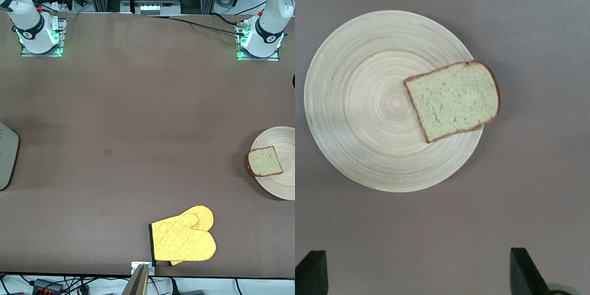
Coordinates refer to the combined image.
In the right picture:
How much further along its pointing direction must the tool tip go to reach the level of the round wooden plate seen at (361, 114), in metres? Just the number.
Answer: 0.388
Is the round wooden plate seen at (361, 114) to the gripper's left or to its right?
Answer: left
